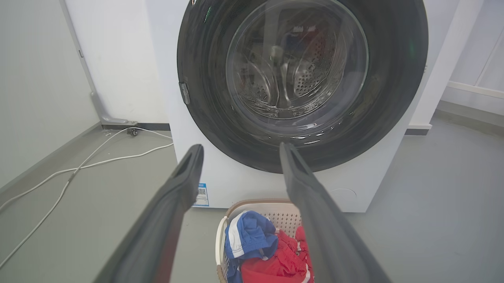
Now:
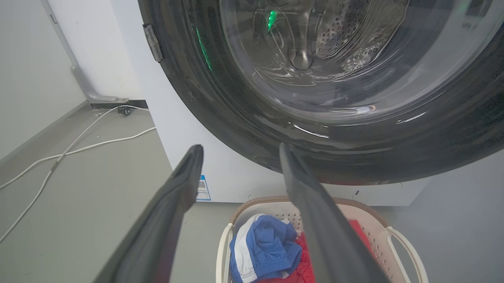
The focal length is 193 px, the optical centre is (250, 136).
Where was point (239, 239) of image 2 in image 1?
[232, 225]
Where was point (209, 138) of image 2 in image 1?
[212, 154]
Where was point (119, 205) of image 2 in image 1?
[130, 211]
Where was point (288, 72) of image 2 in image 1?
[268, 108]
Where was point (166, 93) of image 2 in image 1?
[185, 122]
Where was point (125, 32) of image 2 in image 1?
[164, 84]
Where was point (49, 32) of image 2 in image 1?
[76, 64]
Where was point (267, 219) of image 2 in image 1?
[253, 212]
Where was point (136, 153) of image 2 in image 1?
[144, 168]
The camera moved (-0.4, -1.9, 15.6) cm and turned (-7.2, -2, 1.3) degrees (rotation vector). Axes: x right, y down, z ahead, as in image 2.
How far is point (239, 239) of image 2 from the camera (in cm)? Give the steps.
Match in image 1: (232, 225)
Lens distortion: small
Corrected for the turn = (232, 225) rotated by (7.2, 2, -1.3) degrees = (241, 197)
Disparity in y = 197 - 239 = -42 px
Pixels from centre = 197 - 136 = 61 px
Depth = (focal length * move down - pixels from centre * move ahead) / disparity = (193 * (-1.9) - 61 * 15.6) / (-42) = (-366.7 - 951.6) / (-42) = -1318.3 / (-42) = 31.4 cm
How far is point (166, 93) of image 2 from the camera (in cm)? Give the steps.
Match in image 1: (185, 122)
Lens distortion: small
Corrected for the turn = (185, 122) rotated by (7.2, 2, -1.3) degrees = (191, 99)
Disparity in x = 191 - 166 = 25 px
Pixels from centre = 191 - 250 = -59 px
Depth = (focal length * move right - pixels from centre * move ahead) / disparity = (193 * (-0.4) - (-59) * 15.6) / 25 = (-77.2 - (-920.4)) / 25 = 843.2 / 25 = 33.7 cm
